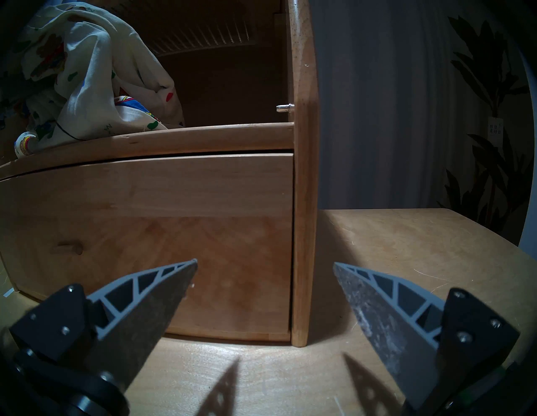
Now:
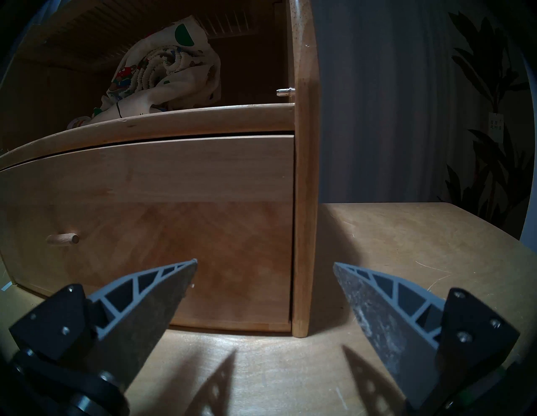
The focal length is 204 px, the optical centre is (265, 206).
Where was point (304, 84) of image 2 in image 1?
[303, 104]
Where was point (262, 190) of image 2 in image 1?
[262, 206]
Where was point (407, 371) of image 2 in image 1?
on the gripper
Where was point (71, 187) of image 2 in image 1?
[75, 201]
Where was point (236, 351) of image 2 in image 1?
[237, 360]
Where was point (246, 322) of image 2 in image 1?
[246, 332]
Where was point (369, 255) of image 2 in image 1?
[368, 263]
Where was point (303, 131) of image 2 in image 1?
[302, 150]
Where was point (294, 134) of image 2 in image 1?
[293, 152]
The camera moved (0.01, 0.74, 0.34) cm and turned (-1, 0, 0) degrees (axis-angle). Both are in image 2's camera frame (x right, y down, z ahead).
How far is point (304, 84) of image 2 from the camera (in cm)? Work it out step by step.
In image 1: (303, 104)
Lens distortion: too large to triangulate
Estimated depth ≈ 10.3 cm
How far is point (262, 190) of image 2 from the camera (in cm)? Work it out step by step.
In image 1: (262, 206)
Lens distortion: small
Corrected for the turn = (262, 206) rotated by (1, 0, 0) degrees = (262, 202)
Shift in y = 202 - 190 = 12 px
Pixels from centre = 202 - 206 = -4 px
Depth = (focal length * move down - pixels from centre * move ahead) / shift = (204 * 0.74 - (-4) * 0.34) / 12 = (150.96 - (-1.36)) / 12 = 152.32 / 12 = 12.7 cm
